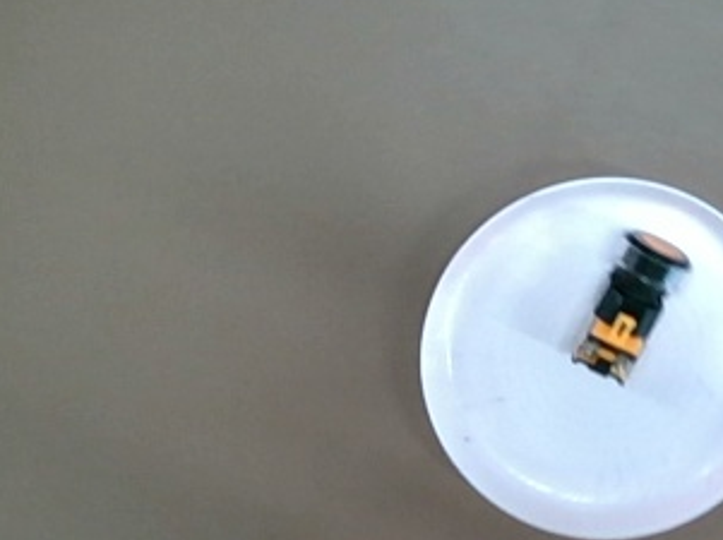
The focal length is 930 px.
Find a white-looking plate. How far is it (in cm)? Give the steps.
Location: (580, 454)
Opposite edges: (607, 178), (607, 538)
Apparent span = 538 - 178 = 360 px
Real span ≈ 18.5 cm
Depth = focal length × real span / apparent span = 930 × 18.5 / 360 = 47.8 cm
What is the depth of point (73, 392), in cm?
50.0
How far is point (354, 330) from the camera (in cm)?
48.2
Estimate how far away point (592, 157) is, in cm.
45.3
